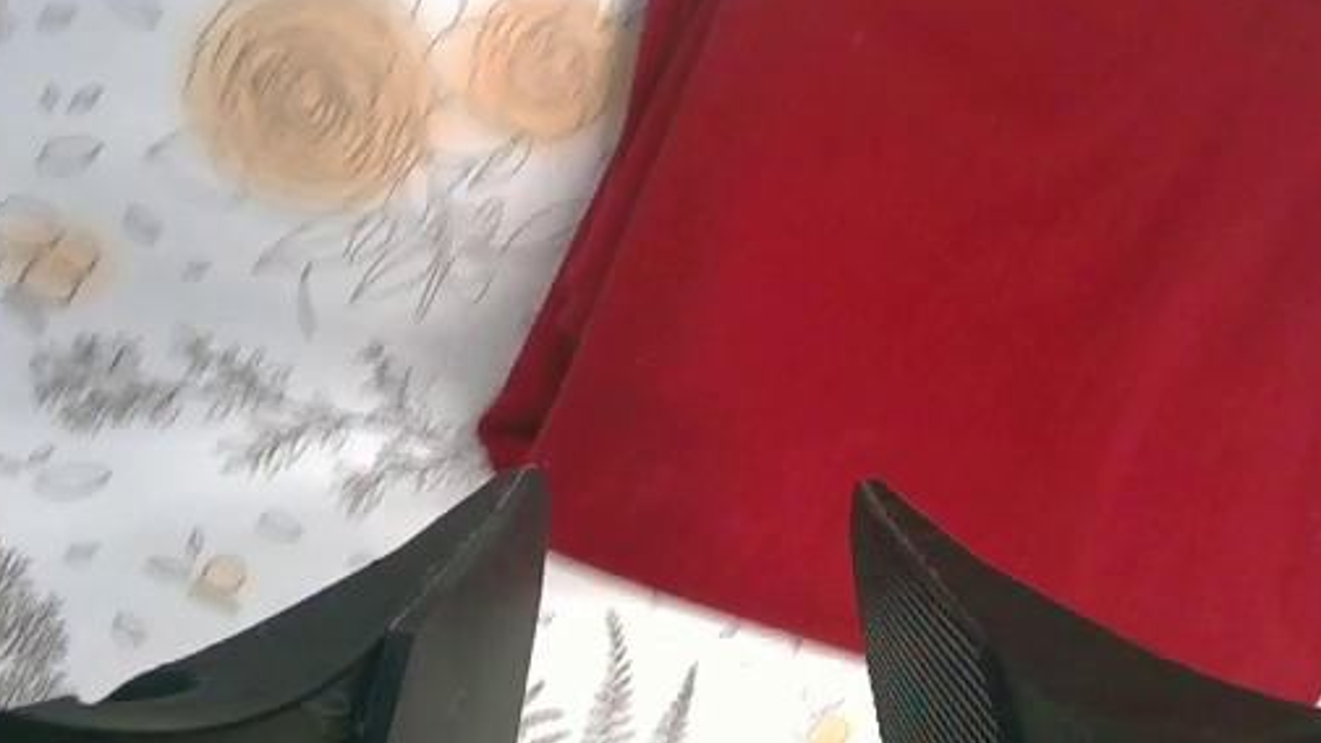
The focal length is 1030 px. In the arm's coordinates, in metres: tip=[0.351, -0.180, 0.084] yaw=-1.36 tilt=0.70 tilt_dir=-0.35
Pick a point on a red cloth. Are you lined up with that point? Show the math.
Red cloth: pixel (1089, 194)
Spot straight below the gripper: (586, 400)
Gap right in the picture ≈ 0.117 m
Gap up in the picture ≈ 0.032 m
Picture right, in the arm's axes = (cos(yaw), sin(yaw)) = (cos(-1.36), sin(-1.36)) = (0.209, -0.978)
Picture up, in the arm's axes = (-sin(yaw), cos(yaw)) = (0.978, 0.209)
Move = gap right · picture right + gap up · picture up = 0.117 · (0.209, -0.978) + 0.032 · (0.978, 0.209) = (0.056, -0.108) m
Goal = tip + move = (0.351, -0.180) + (0.056, -0.108) = (0.407, -0.288) m
Distance to move = √(0.056² + (-0.108)²) = 0.122 m
Lined up (within 0.02 m)? 0.122 ≥ 0.02, so no
